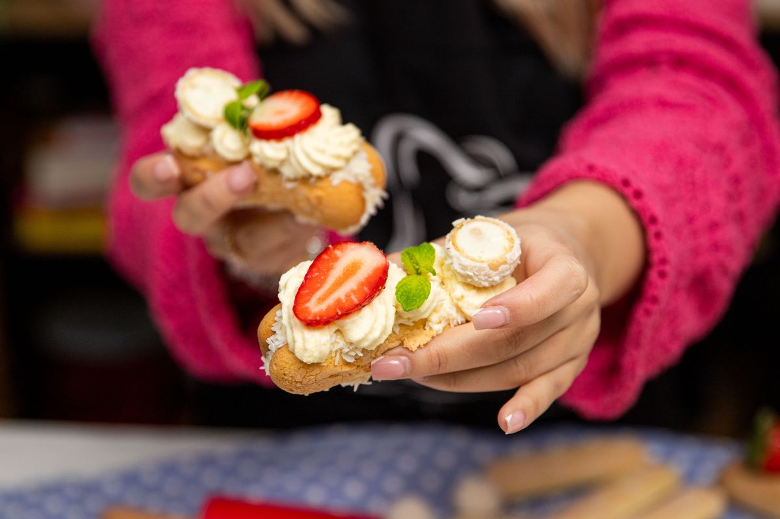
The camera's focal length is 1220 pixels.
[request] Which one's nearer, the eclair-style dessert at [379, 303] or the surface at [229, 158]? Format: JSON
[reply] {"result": "eclair-style dessert at [379, 303]"}
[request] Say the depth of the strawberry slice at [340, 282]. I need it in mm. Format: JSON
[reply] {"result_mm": 439}
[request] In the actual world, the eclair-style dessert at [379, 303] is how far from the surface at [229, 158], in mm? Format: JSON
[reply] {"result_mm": 132}
